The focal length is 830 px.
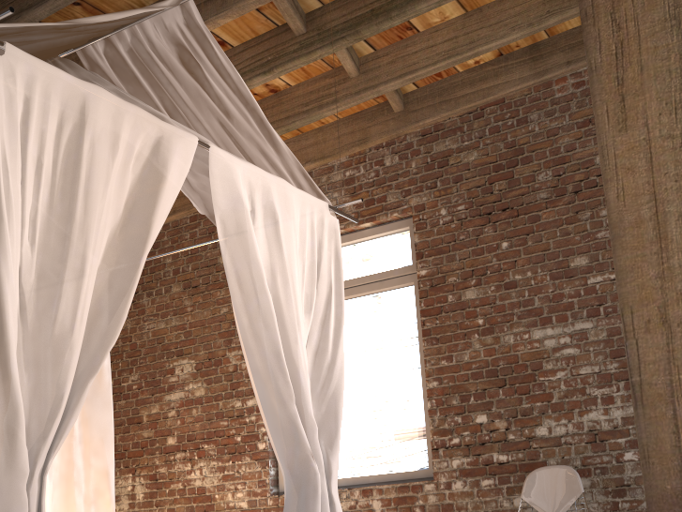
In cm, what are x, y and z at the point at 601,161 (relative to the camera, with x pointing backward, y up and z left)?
(-227, 26, -72)

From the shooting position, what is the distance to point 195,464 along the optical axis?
620 centimetres

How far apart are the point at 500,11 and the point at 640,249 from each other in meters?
3.07

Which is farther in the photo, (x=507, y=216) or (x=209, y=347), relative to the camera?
(x=209, y=347)

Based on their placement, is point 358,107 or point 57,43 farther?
point 358,107

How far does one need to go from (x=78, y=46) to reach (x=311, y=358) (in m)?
1.59

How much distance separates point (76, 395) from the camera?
240 centimetres

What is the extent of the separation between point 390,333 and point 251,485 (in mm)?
1494

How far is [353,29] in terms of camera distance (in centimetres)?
468

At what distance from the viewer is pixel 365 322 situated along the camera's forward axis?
5.78 m

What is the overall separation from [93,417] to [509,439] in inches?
94.2

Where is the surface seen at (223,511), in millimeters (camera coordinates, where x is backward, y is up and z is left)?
(-5970, -1856, 845)

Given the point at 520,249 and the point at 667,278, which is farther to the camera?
the point at 520,249

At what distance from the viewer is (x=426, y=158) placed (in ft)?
18.7

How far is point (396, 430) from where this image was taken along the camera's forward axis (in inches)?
215

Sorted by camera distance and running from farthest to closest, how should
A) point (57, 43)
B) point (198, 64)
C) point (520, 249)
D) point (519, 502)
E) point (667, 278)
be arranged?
point (520, 249) → point (519, 502) → point (198, 64) → point (57, 43) → point (667, 278)

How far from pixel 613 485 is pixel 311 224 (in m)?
2.39

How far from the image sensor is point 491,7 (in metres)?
4.92

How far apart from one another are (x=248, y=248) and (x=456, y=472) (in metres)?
2.57

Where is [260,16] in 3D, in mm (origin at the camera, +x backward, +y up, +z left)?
(-4890, 1353, 456)

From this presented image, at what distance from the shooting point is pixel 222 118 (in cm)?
362

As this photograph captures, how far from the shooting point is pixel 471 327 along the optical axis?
5226 millimetres

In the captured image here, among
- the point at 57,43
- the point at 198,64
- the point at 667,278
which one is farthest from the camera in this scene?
the point at 198,64
